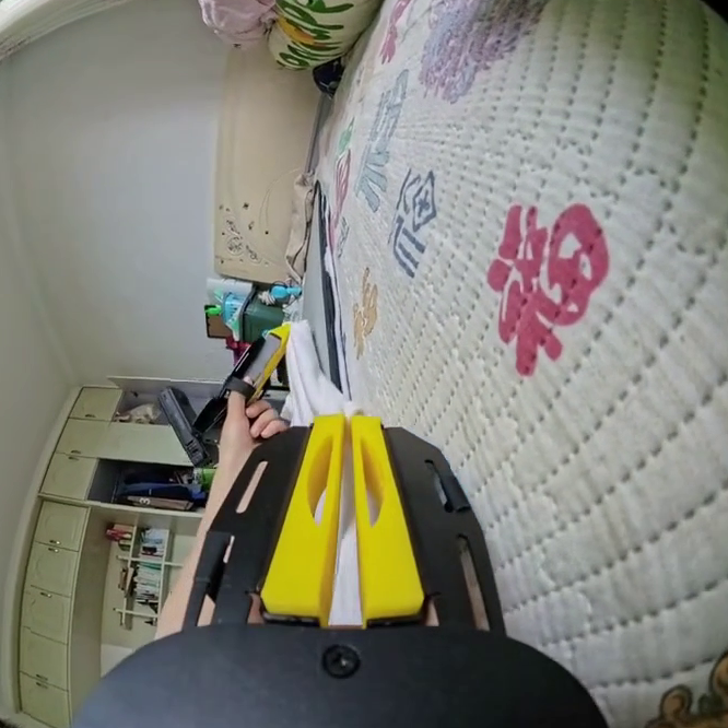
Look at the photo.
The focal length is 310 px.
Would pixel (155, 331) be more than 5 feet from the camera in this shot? yes
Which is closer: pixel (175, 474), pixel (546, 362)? Closer: pixel (546, 362)
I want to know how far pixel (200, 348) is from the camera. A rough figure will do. I'd say 11 feet.
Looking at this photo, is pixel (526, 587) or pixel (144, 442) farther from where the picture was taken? pixel (144, 442)
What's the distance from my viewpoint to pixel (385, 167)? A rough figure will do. I'd estimate 1 foot.
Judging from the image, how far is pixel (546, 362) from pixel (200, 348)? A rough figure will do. Estimated: 12 feet.
